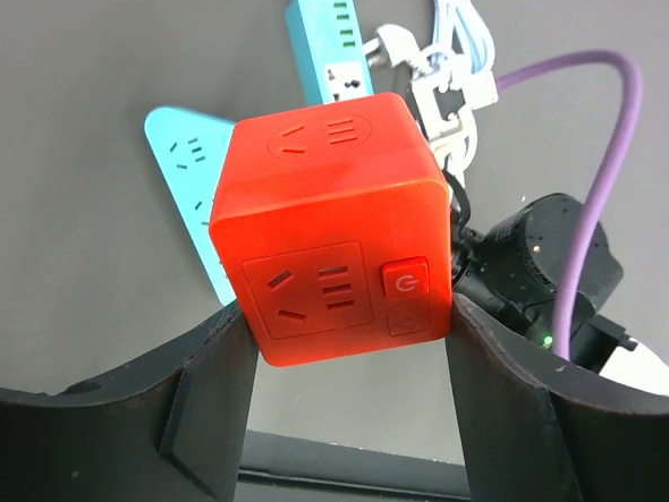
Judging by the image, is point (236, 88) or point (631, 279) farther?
point (631, 279)

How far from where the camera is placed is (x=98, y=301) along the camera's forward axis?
0.317m

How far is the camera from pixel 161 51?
0.331 metres

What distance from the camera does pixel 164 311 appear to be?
33.7 centimetres

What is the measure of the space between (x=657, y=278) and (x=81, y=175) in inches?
28.40

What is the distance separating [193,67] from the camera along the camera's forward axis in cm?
34.1

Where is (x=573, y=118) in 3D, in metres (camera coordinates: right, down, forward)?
(0.295, -0.164, 0.533)

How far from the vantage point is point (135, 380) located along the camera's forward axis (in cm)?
7.9

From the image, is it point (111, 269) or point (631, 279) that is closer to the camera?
point (111, 269)

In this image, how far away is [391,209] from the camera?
4.13 inches

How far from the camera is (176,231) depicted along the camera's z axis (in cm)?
33.9

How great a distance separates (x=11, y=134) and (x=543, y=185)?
0.508 meters

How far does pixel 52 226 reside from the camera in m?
0.304

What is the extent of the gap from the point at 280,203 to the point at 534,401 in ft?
0.217

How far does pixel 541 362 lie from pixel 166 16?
356 millimetres

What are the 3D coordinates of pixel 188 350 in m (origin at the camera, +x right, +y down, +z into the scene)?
(-0.031, 0.021, 0.096)

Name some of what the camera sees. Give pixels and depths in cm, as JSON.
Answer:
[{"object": "red cube socket", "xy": [332, 224], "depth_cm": 10.6}]

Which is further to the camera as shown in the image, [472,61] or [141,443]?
[472,61]
